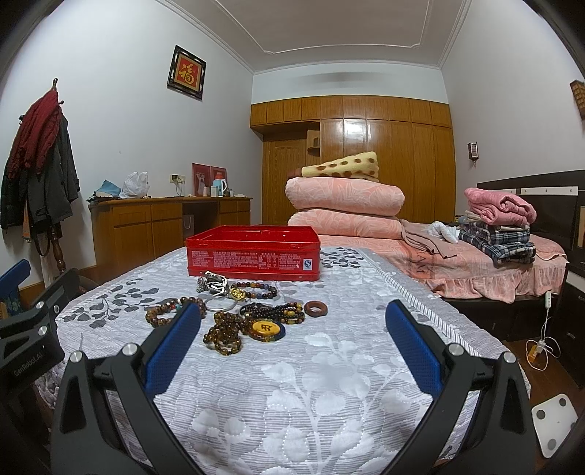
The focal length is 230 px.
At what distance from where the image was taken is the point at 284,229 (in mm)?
596

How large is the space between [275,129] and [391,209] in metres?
3.497

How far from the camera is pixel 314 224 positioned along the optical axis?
1185mm

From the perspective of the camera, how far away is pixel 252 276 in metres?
0.383

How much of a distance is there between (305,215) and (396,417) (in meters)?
1.142

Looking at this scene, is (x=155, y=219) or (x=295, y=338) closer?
(x=295, y=338)

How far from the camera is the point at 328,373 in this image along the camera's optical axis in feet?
0.514

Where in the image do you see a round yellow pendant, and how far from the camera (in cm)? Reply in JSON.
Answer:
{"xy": [269, 329], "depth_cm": 21.6}

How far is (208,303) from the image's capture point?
0.283 m

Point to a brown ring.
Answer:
(315, 308)

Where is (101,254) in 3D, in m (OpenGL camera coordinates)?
(-1.559, -0.118, -1.334)

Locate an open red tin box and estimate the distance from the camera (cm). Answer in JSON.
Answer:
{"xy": [252, 254], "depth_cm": 37.6}

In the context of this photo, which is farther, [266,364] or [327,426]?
[266,364]

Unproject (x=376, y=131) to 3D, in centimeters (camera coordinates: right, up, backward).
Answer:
(132.2, 173.7, -312.6)

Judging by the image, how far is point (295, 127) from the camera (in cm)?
375.8

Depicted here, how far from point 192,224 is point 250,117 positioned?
265.4 cm

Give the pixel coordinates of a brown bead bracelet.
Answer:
(161, 314)

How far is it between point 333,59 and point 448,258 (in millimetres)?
3966

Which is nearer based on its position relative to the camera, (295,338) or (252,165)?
(295,338)

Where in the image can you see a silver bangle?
(219, 305)

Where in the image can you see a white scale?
(556,420)

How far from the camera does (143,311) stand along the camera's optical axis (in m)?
0.232

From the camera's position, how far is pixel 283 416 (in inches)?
4.51
